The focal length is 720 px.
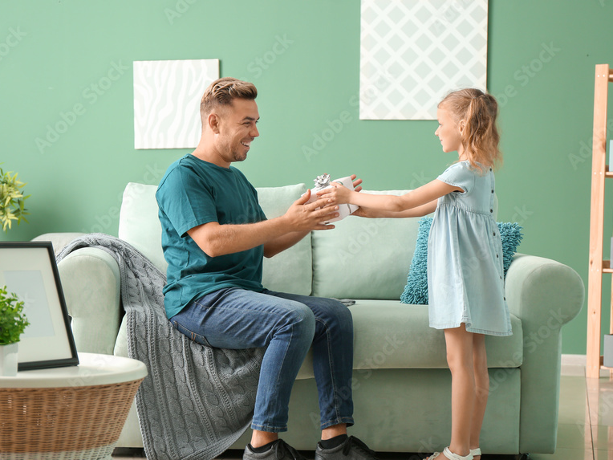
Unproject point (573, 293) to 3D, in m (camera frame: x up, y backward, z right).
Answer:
(-0.18, -2.09, 0.77)

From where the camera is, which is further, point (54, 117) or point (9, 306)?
point (54, 117)

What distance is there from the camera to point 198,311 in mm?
1978

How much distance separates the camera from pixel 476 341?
2063mm

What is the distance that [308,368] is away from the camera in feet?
6.73

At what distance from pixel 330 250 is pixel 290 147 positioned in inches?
45.6

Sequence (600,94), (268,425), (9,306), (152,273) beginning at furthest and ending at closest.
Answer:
(600,94) → (152,273) → (268,425) → (9,306)

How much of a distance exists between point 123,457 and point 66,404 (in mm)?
997

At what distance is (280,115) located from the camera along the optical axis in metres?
3.81

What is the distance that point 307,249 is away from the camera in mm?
2724

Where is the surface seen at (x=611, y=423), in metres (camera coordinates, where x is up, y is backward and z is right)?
(-0.69, -2.60, 1.09)

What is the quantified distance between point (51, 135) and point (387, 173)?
1.85 m

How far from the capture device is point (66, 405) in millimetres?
1213

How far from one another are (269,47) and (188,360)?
7.30ft

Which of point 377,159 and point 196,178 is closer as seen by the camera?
point 196,178

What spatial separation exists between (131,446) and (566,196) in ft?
8.25

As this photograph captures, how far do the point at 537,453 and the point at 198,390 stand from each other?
41.8 inches

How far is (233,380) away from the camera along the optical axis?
2.02 metres

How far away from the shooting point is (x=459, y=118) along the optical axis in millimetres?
2030

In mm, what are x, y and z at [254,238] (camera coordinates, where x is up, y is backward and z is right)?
(-24, -1951, -140)

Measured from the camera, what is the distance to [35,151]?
13.1ft

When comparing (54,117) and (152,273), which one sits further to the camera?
(54,117)

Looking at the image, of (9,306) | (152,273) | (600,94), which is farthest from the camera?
(600,94)
